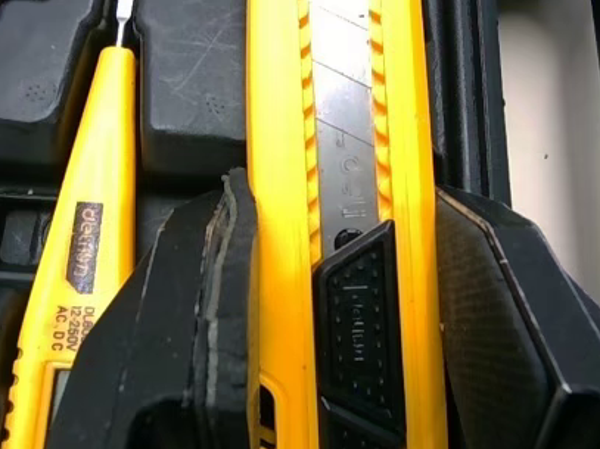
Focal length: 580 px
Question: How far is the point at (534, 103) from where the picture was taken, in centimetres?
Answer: 13.9cm, roughly.

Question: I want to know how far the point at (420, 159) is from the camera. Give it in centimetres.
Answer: About 9.3cm from the camera.

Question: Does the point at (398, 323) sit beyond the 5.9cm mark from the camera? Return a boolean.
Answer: True

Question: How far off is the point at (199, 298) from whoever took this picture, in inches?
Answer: The point at (199, 298) sits about 2.6in away.

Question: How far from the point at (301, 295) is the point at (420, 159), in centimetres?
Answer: They're about 2.9cm apart.

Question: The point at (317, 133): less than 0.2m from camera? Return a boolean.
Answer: True

